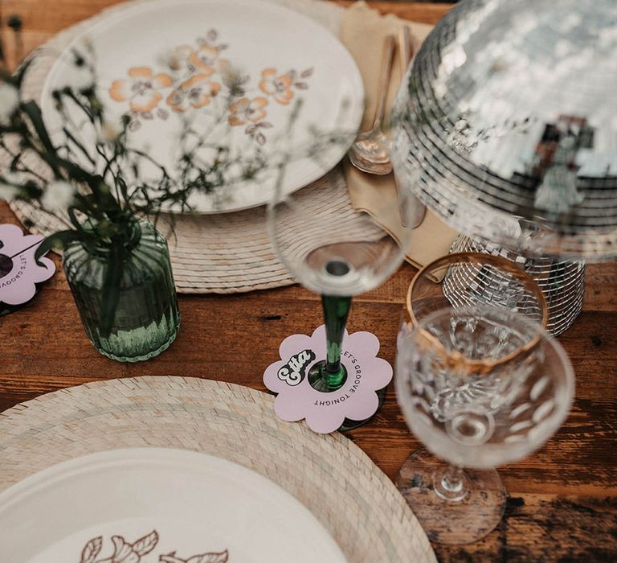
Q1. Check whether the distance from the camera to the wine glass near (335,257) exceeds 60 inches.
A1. nope

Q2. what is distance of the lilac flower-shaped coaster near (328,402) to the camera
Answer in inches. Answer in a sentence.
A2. Its depth is about 27.7 inches.

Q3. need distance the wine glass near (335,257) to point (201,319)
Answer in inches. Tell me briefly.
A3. Straight line: 5.4 inches.

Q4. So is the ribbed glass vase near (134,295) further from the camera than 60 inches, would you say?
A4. nope

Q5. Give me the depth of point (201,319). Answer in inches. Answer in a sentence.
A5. It's 30.0 inches away.

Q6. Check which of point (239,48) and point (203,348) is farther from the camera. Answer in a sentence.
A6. That would be point (239,48).

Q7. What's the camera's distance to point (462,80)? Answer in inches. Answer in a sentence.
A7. It's roughly 25.8 inches from the lens.

